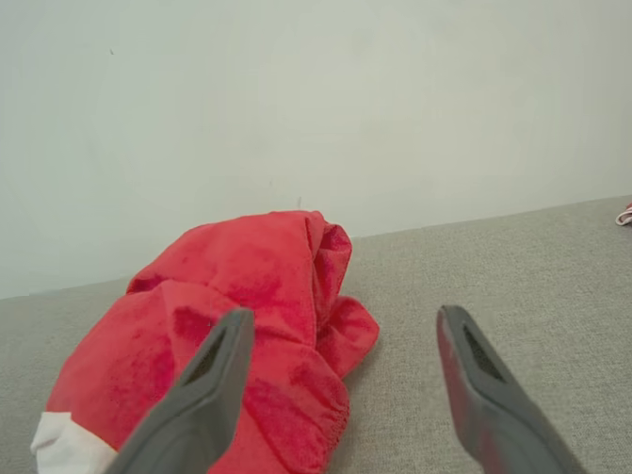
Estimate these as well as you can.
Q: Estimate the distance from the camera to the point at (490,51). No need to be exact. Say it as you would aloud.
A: Fifty-eight centimetres.
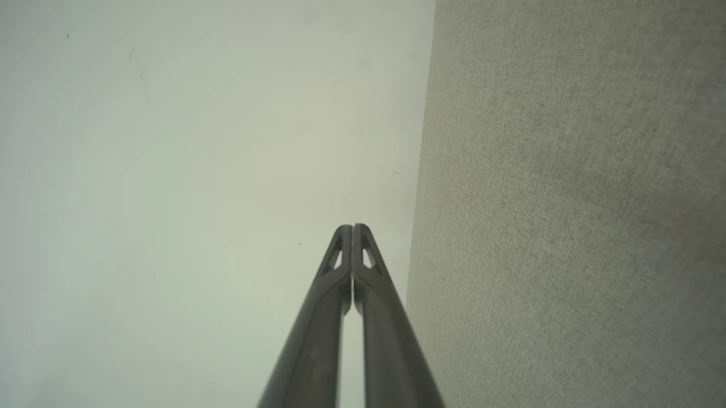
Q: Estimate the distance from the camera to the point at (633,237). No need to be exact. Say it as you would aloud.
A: Twelve centimetres.
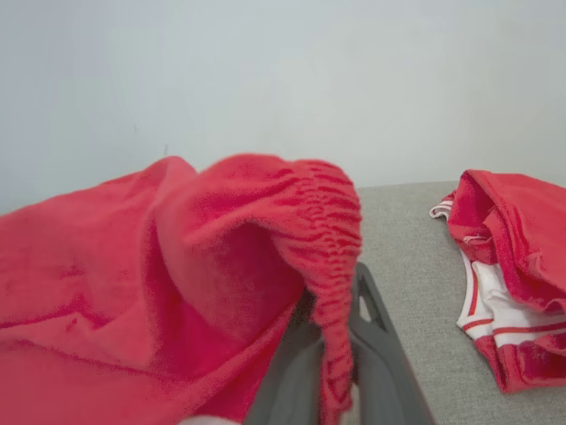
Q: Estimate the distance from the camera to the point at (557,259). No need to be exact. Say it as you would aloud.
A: Twenty-one centimetres.
